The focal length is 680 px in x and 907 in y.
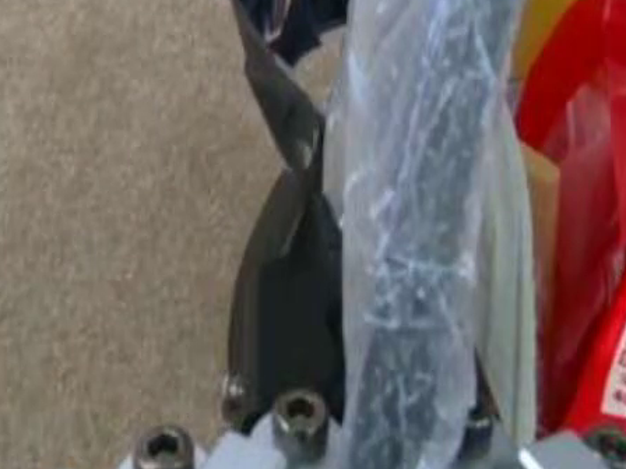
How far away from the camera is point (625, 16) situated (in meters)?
0.144

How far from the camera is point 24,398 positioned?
14.07 inches

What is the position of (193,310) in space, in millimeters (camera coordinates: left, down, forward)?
(69, 33, 389)

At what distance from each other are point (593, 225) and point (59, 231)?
1.031 ft

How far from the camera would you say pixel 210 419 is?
1.210 feet

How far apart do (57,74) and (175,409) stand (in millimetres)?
180

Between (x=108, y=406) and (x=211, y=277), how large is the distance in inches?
3.16

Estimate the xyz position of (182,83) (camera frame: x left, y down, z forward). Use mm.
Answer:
(85, -73, 436)

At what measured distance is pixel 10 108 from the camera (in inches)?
16.16

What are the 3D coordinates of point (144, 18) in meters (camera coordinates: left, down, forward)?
(0.112, -0.107, 0.448)

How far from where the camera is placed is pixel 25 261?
1.252 feet

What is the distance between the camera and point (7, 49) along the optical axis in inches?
16.69

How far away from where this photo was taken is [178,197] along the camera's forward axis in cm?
41.0

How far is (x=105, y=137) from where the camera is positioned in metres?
0.415

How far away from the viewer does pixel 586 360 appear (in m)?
0.160

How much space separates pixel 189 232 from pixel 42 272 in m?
0.086
